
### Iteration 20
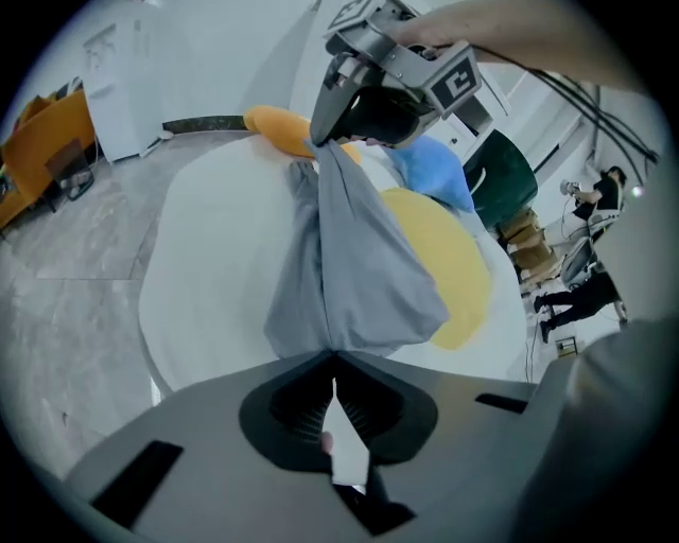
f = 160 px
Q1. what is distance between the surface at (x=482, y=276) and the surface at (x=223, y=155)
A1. 543 millimetres

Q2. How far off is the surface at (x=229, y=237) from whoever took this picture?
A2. 143 millimetres

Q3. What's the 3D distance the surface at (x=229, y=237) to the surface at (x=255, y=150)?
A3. 215 millimetres

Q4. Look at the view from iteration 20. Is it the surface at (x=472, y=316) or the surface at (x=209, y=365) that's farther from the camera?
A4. The surface at (x=472, y=316)


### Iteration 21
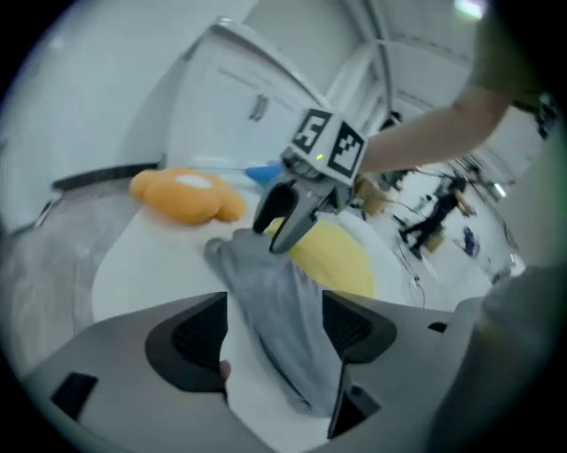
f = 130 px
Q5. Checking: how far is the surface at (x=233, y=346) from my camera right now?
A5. 122 millimetres

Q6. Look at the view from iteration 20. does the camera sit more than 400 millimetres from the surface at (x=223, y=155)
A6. No

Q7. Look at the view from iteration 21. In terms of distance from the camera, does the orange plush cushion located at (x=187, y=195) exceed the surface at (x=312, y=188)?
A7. Yes

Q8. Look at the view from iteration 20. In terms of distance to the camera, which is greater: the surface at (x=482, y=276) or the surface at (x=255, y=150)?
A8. The surface at (x=482, y=276)

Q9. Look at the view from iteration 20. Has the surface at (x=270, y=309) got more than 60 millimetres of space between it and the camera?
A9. Yes

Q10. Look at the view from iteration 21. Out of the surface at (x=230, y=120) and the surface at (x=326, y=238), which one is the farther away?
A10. The surface at (x=230, y=120)

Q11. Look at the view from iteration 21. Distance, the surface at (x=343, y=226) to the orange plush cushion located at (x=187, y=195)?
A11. 538 millimetres

